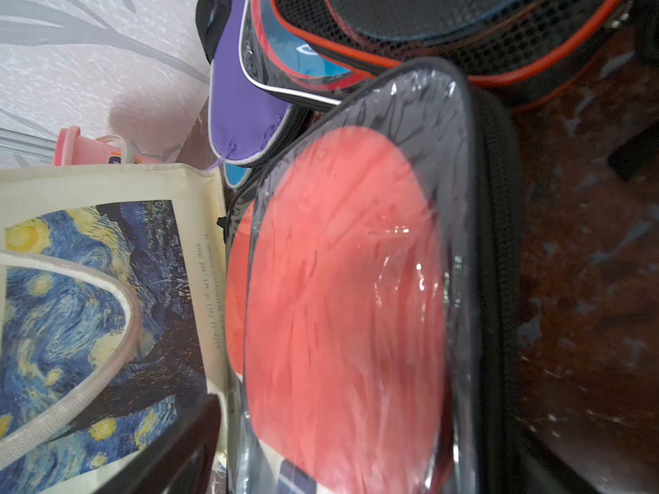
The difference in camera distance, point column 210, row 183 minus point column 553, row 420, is twenty-nine centimetres.
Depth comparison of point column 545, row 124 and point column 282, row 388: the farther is point column 282, row 388.
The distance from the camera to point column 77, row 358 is twenty-three centimetres.
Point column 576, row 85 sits eleven centimetres from the camera.
